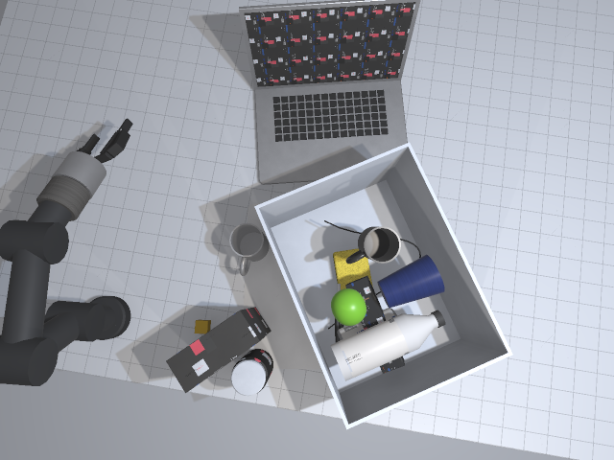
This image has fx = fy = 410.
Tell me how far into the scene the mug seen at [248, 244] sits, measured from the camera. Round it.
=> Somewhere near 0.93 metres.
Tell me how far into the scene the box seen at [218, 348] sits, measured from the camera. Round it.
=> Somewhere near 0.70 metres.
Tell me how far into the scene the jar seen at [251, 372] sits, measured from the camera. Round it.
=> Somewhere near 0.75 metres.
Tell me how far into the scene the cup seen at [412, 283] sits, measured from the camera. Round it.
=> Somewhere near 0.75 metres.
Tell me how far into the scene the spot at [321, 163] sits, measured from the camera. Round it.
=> Somewhere near 0.95 metres.
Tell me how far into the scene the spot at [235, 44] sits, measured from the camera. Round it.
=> Somewhere near 1.01 metres.
